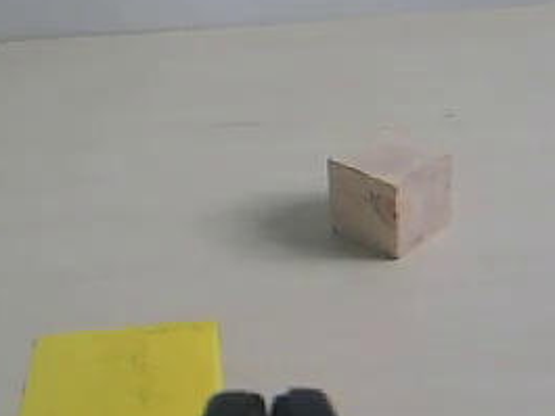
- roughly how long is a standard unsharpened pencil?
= it's about 19 cm, or 7.5 inches, long.
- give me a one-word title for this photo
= tabletop
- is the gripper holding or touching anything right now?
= no, the gripper doesn't seem to be holding anything.
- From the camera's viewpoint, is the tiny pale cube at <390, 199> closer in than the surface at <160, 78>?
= yes
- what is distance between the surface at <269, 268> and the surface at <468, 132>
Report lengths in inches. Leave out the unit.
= 6.0
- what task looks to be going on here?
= probably picking up a block
